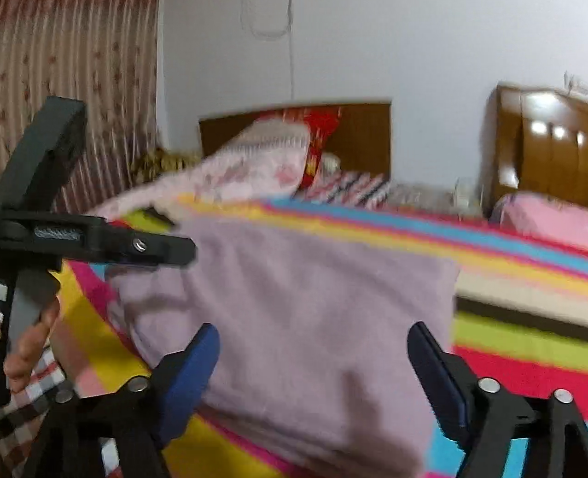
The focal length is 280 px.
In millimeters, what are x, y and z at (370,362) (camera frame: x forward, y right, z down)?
(162, 47, 77)

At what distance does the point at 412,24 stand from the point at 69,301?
1.794m

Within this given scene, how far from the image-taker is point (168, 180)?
1423 mm

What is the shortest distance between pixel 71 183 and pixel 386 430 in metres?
2.263

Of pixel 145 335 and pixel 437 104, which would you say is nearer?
pixel 145 335

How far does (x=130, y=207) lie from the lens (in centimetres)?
112.0

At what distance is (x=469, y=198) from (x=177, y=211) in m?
1.281

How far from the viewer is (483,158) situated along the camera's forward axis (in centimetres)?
124.7

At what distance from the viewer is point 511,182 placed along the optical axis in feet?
3.569

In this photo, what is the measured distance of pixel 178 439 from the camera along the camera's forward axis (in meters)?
0.152

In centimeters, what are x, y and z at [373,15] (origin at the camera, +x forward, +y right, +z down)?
(121.6, 42.2, -128.8)

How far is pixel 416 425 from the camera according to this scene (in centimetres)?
12.2

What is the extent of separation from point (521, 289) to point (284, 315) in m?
0.299

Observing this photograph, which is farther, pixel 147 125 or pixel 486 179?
pixel 147 125

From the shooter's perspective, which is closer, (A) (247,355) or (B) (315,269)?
(A) (247,355)

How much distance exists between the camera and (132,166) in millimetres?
2042

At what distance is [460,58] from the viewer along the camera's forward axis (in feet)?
3.593
